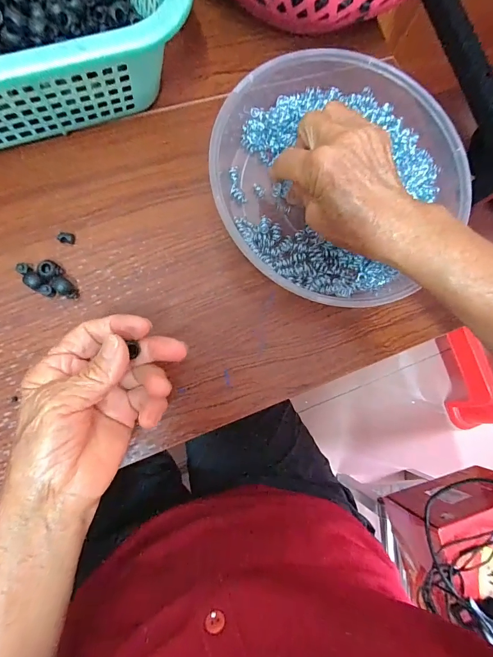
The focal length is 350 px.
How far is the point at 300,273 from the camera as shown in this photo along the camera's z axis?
310 mm

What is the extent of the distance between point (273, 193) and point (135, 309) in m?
0.165

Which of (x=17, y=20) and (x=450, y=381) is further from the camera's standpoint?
(x=450, y=381)

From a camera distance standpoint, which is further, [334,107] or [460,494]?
[460,494]

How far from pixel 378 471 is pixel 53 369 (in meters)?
0.837

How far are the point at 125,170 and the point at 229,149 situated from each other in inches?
3.75

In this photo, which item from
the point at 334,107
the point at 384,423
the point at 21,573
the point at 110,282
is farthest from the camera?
the point at 384,423

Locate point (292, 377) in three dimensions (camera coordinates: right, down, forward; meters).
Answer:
(0.041, 0.043, 0.306)

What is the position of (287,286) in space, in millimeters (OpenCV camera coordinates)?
(33, -33, 277)

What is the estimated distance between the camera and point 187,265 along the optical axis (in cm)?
31.4

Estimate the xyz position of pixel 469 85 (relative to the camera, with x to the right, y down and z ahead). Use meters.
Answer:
(0.276, -0.299, 0.430)

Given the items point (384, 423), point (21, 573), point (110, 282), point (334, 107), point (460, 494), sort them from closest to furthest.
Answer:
point (21, 573)
point (334, 107)
point (110, 282)
point (460, 494)
point (384, 423)

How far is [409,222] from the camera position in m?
0.228

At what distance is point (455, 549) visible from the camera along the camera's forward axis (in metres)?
0.477

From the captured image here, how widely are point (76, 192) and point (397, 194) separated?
0.261 m

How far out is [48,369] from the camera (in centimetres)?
22.6

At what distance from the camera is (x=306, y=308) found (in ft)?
1.035

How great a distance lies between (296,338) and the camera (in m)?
0.310

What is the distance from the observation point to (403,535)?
1.976 feet

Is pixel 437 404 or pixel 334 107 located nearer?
pixel 334 107

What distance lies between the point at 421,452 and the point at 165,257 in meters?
0.842

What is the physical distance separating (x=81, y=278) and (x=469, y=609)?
0.603 metres

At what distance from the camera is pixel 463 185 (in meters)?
0.309
